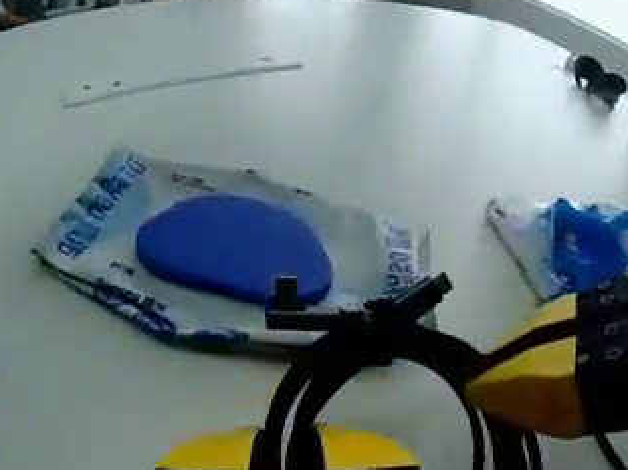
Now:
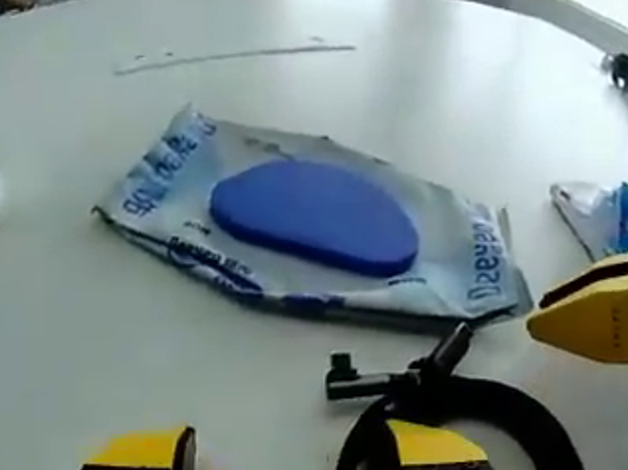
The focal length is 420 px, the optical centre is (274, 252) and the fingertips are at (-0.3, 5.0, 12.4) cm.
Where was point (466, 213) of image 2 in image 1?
[386, 240]
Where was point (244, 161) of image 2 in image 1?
[170, 198]
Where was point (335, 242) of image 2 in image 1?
[248, 278]
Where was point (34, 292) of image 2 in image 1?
out of view
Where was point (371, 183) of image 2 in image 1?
[290, 215]
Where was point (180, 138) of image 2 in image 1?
[111, 179]
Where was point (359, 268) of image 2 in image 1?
[269, 303]
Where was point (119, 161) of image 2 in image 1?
[57, 203]
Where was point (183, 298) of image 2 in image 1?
[109, 336]
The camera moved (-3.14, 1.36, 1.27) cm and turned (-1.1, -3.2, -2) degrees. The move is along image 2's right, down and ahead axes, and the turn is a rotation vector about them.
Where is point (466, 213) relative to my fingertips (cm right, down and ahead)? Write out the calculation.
Match in image 1: (386, 240)
Lens distortion: too large to triangulate
Estimated depth ≈ 22.3 cm
Right of the camera ≈ 11.0 cm
Down from the camera ≈ -2.2 cm
From the fingertips = (right, down, depth) - fingertips = (11.0, -2.2, 22.3) - (-0.3, 5.0, 12.4) = (11.3, -7.2, 9.9) cm
Between the fingers? no
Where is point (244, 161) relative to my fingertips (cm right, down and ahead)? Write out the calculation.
Match in image 1: (170, 198)
Lens distortion: small
Corrected for the turn = (170, 198) rotated by (1.1, 3.2, 2) degrees = (196, 187)
Shift in x = 196 - 244 = -48 px
Pixels from centre = 196 - 274 = -78 px
Depth = (focal length * move right - pixels from centre * move ahead) / shift = (420 * (-3.14) - (-78) * 1.27) / (-48) = (-1318.8 - (-99.06)) / (-48) = -1219.74 / (-48) = 25.4 cm
Right of the camera = (x - centre x) * depth / focal length = (244 - 274) * 25.4 / 420 = -1.8 cm
Down from the camera = (y - centre y) * depth / focal length = (161 - 252) * 25.4 / 420 = -5.5 cm
From the fingertips = (right, down, depth) - fingertips = (-1.8, -5.5, 25.4) - (-0.3, 5.0, 12.4) = (-1.5, -10.5, 13.0) cm
Between the fingers? no
